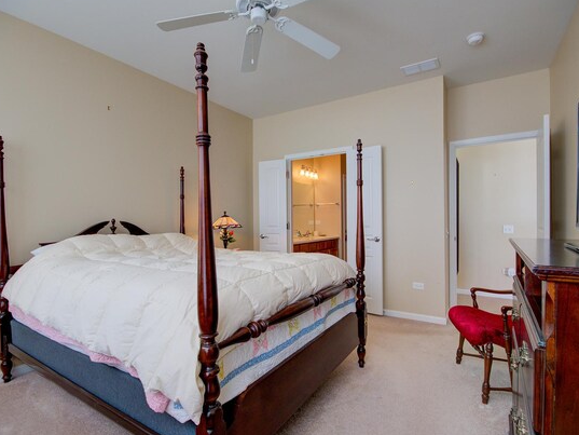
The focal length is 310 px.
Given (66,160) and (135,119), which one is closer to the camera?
(66,160)

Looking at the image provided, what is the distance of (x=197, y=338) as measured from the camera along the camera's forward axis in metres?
1.18

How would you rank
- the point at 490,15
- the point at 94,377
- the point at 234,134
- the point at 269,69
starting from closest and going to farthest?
1. the point at 94,377
2. the point at 490,15
3. the point at 269,69
4. the point at 234,134

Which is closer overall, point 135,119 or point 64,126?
point 64,126

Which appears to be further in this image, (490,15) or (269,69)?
(269,69)

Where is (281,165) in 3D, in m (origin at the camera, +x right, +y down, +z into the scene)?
(-0.11, -0.78, 4.67)

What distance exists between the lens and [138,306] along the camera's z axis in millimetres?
1415

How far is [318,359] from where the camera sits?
194 centimetres

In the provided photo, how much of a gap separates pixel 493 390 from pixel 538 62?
129 inches

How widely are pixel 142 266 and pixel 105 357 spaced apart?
591 mm

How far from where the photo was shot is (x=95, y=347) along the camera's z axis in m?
1.55

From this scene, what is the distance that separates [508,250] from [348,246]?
229 centimetres

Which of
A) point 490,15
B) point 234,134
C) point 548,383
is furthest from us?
point 234,134

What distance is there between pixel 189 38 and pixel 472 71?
118 inches

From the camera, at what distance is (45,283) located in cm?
201

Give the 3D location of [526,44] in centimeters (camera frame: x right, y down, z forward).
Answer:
(224, -163, 288)

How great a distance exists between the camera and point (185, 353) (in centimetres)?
116

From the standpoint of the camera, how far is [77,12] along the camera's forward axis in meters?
2.50

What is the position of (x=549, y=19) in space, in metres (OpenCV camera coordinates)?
(2.16, -1.64, 2.52)

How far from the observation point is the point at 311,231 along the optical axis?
21.1ft

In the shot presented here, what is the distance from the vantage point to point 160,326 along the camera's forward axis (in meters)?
1.29

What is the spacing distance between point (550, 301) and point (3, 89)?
365cm

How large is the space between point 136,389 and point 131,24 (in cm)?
277
